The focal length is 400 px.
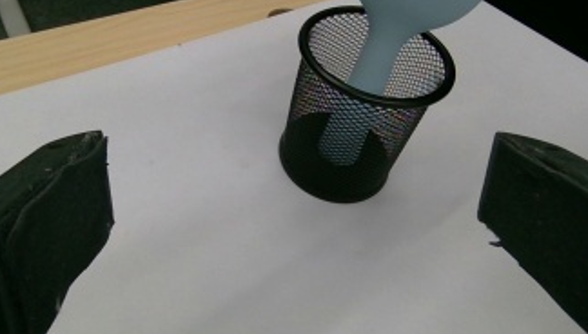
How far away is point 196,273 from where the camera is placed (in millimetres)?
227

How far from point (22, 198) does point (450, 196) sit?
28.7 centimetres

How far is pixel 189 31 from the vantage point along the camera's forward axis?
1.303 ft

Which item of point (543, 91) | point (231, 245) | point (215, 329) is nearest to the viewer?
point (215, 329)

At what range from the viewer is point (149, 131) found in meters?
0.282

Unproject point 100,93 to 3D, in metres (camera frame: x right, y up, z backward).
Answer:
(-0.151, 0.057, -0.296)

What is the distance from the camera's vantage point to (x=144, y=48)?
370 millimetres

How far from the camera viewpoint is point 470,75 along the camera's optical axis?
0.402m

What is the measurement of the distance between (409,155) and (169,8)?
29.9 cm

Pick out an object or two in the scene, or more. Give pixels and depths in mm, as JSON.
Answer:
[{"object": "cup", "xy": [367, 155], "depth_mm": 239}]

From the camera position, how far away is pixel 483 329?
0.241 metres

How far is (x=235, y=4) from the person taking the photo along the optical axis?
444 mm

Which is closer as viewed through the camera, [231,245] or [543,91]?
[231,245]

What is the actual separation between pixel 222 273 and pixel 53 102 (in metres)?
0.184

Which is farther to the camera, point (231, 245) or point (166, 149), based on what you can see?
point (166, 149)

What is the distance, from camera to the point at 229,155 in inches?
11.15

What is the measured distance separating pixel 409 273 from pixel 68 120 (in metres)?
0.257

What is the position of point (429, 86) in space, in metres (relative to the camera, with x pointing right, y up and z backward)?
(0.081, 0.049, -0.241)
